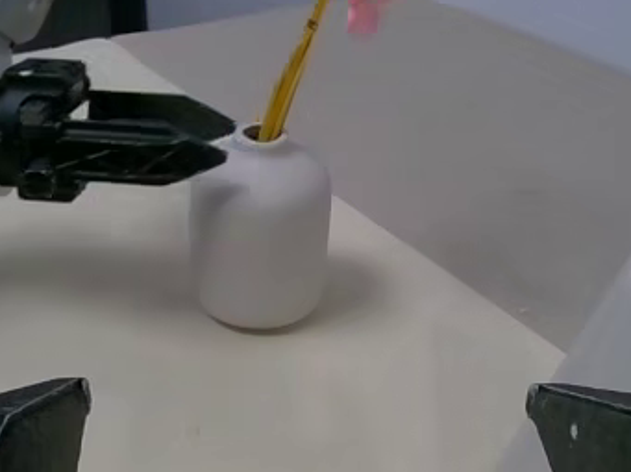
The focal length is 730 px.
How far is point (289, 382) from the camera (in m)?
0.354
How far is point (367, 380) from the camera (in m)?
0.357
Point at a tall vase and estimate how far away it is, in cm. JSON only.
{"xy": [261, 208], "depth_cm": 33.4}
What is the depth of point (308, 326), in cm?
38.7
